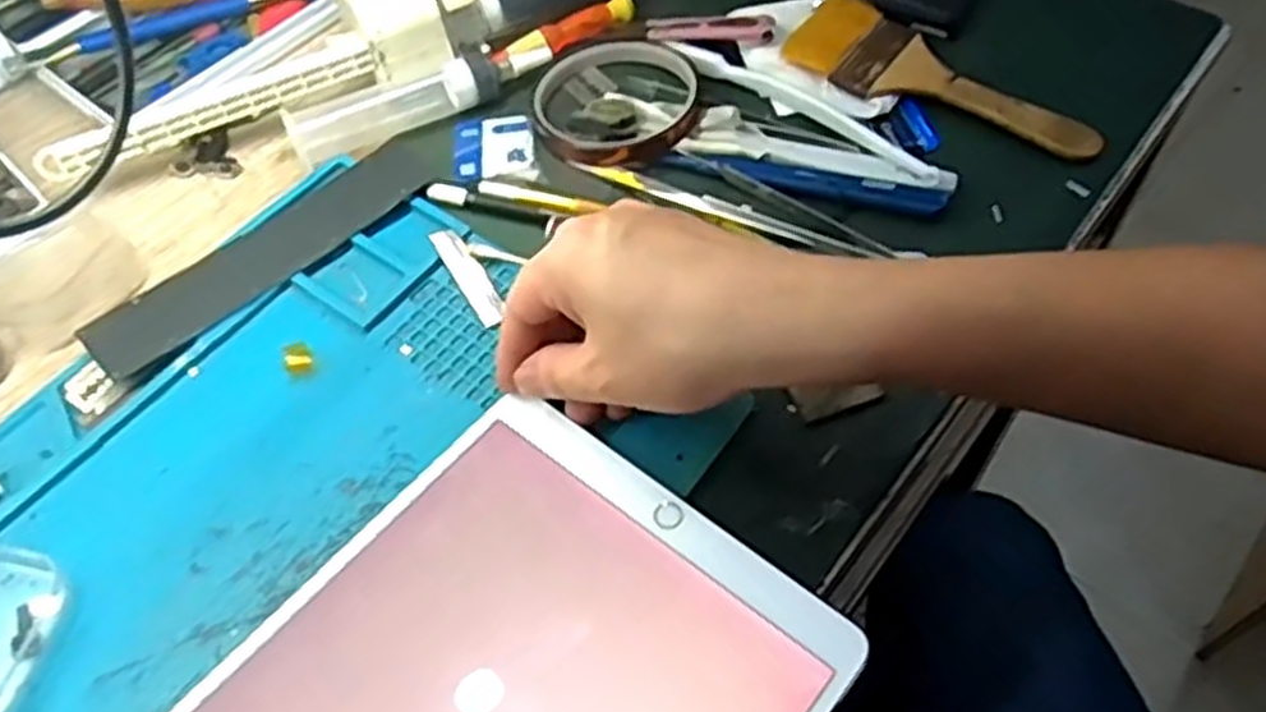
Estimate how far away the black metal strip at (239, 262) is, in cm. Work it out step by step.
Edges: (95, 360), (429, 156)
Actual span: about 17.9 cm
Span in the image = sqrt((429 - 95)^2 + (360 - 156)^2) = 391 px
Focal length: about 970 px
Distance = focal length * actual span / span in the image = 970 * 17.9 / 391 = 44.4 cm
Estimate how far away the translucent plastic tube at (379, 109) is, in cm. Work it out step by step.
Edges: (291, 146), (500, 76)
Actual span: about 11.1 cm
Span in the image = sqrt((500 - 291)^2 + (146 - 76)^2) = 220 px
Distance = focal length * actual span / span in the image = 970 * 11.1 / 220 = 48.9 cm
